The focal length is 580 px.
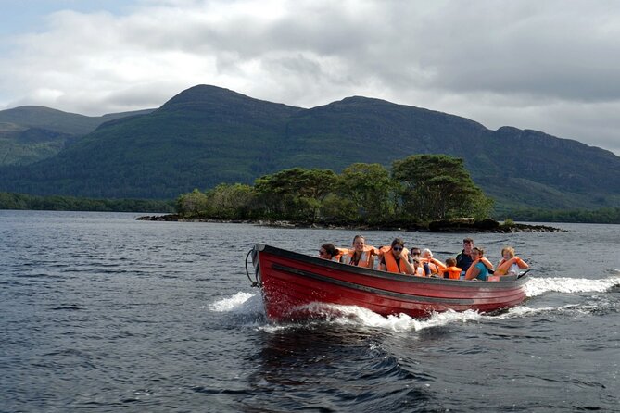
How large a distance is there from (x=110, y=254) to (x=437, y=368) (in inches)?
1279

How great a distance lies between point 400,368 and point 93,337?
7.95 m

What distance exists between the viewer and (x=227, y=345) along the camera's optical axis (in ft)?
47.5

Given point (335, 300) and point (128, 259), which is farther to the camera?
point (128, 259)

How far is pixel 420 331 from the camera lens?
664 inches

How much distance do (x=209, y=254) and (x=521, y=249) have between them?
106ft

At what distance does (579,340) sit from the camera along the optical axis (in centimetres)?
1612

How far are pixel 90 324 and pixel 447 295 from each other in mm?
10925

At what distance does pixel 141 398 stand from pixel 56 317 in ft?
28.2

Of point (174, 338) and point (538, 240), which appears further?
point (538, 240)

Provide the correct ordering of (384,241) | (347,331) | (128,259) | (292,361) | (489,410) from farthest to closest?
(384,241), (128,259), (347,331), (292,361), (489,410)

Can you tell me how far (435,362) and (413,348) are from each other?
1374 mm

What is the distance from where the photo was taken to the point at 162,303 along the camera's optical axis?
20.5 metres

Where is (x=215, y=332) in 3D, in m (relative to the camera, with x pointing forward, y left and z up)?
(15.91, 2.59, -3.46)

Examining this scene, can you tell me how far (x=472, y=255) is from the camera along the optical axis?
877 inches

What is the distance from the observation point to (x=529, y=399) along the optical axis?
418 inches

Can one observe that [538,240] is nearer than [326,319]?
No

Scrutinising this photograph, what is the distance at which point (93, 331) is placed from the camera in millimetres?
15758

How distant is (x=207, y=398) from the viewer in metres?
10.4

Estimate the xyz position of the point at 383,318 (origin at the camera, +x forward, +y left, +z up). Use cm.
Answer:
(1722, -217, -331)

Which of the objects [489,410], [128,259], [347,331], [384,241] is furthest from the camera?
[384,241]

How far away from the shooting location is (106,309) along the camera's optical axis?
18984 mm

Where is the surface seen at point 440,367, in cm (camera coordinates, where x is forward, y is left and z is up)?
(1288, -290, -356)
